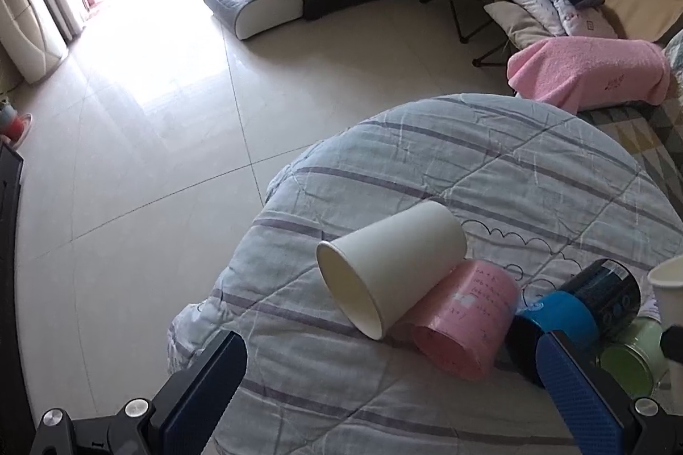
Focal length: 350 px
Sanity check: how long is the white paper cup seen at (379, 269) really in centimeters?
10.3
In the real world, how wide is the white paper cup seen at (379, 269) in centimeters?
5.8
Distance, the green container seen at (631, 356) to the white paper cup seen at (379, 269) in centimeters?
21.6
